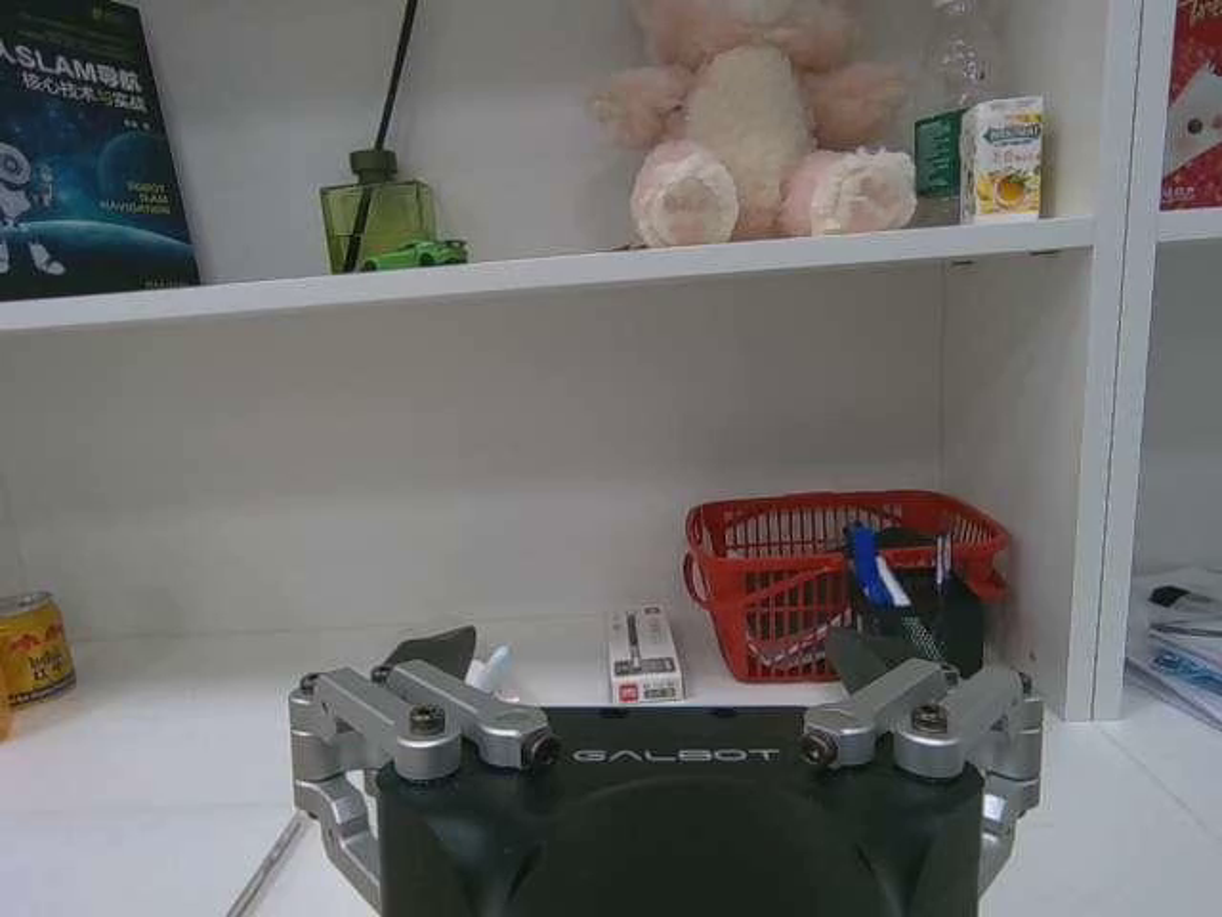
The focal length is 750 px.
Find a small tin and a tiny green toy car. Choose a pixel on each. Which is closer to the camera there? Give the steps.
Small tin: at (31, 646), depth ≈ 66.2 cm
Tiny green toy car: at (409, 253), depth ≈ 53.3 cm
Compare the depths: 53.3 < 66.2
Answer: tiny green toy car
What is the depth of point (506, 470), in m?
0.750
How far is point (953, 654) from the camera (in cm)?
48.5
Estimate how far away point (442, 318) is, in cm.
71.8
